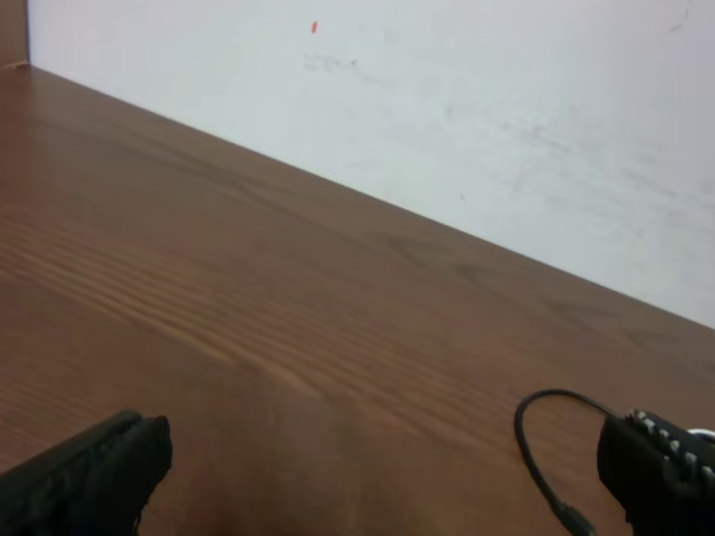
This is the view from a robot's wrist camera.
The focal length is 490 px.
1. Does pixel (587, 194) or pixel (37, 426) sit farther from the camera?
pixel (587, 194)
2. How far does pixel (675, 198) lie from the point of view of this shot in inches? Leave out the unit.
21.3
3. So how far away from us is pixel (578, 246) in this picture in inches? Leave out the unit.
23.4
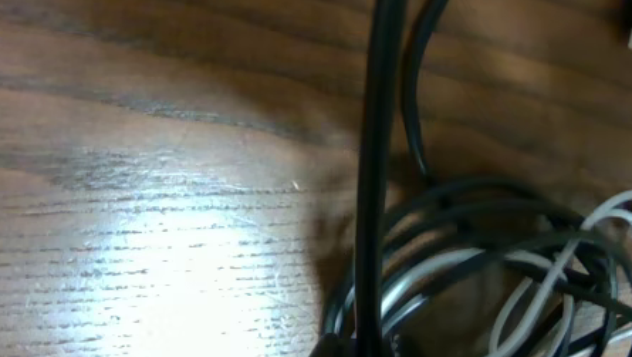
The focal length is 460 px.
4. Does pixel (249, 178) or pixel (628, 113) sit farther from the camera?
pixel (628, 113)
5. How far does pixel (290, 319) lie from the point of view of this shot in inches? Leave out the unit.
6.1
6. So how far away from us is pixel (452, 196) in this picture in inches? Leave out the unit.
6.0
